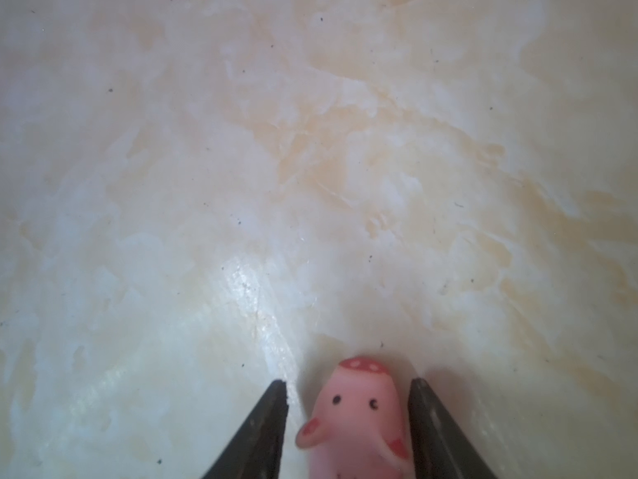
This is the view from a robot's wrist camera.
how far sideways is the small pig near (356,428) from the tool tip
Right 0.4 cm
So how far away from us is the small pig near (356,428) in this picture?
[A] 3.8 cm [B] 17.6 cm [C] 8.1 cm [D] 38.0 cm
C
